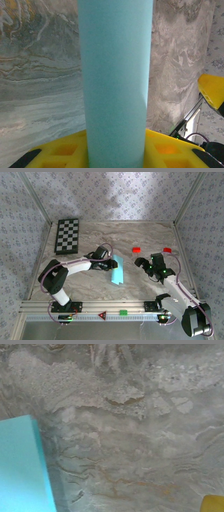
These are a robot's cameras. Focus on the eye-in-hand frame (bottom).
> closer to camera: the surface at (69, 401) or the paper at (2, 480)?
The paper at (2, 480).
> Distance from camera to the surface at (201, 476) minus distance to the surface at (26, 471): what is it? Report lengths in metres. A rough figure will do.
-0.04 m.
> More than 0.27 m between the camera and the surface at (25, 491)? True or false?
False.
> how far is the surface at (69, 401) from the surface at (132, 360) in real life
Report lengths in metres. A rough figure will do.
0.09 m.
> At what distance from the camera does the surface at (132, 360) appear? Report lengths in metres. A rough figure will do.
0.19 m.
